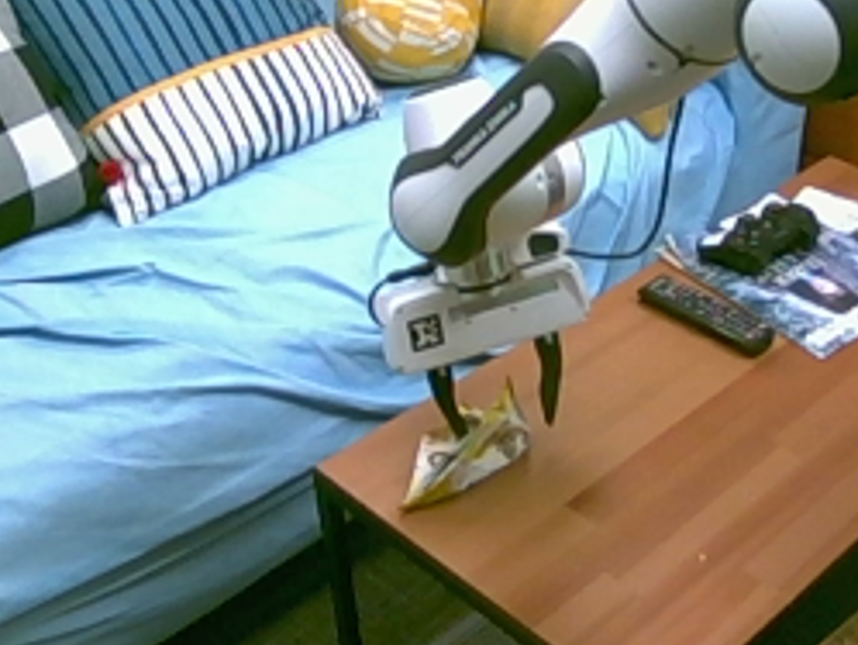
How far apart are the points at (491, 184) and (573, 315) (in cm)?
28.4
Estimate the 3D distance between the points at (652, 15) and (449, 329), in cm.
41.7
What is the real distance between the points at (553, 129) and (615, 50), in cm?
7.4
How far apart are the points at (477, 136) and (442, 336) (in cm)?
27.5
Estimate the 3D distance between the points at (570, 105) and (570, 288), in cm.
33.5
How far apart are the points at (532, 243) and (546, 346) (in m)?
0.114
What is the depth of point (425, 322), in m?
1.259
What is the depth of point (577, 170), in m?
1.168
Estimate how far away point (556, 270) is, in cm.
129.0
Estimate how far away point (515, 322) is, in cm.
129.0
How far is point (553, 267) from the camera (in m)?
1.282
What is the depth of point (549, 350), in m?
1.320
